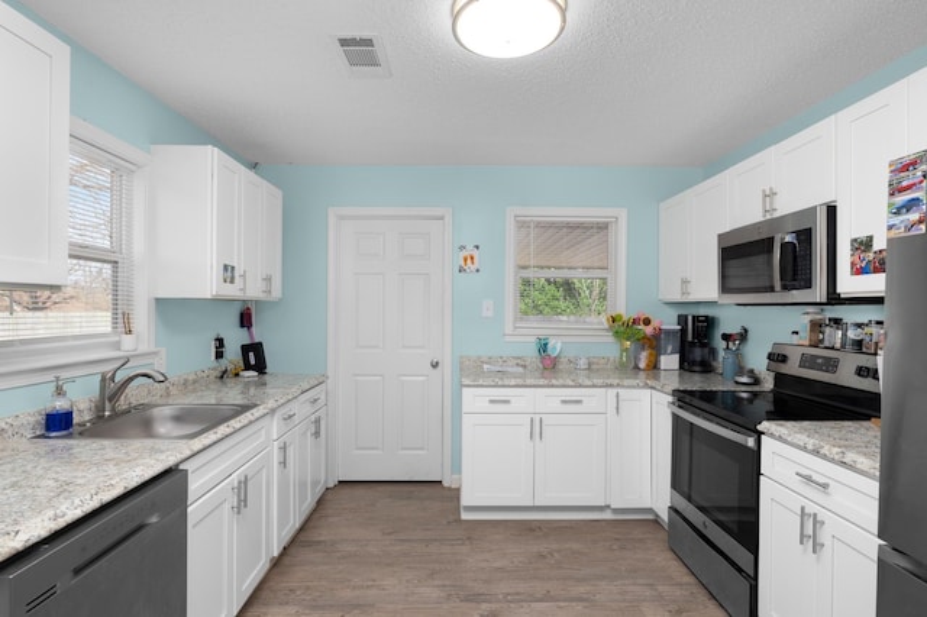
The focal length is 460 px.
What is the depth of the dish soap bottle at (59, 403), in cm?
168.7
